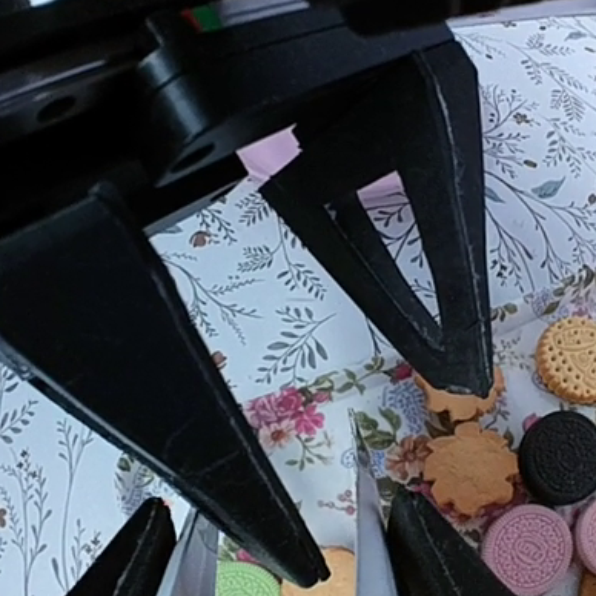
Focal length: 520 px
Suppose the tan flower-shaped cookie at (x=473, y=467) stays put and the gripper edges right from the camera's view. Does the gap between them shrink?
yes

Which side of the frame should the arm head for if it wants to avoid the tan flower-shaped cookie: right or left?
left

